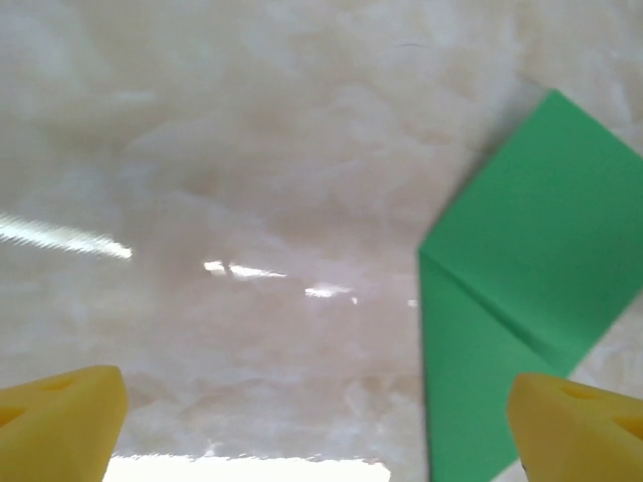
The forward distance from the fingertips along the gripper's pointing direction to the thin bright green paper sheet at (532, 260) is 9 cm.
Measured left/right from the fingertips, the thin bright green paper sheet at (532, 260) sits 10 cm right.
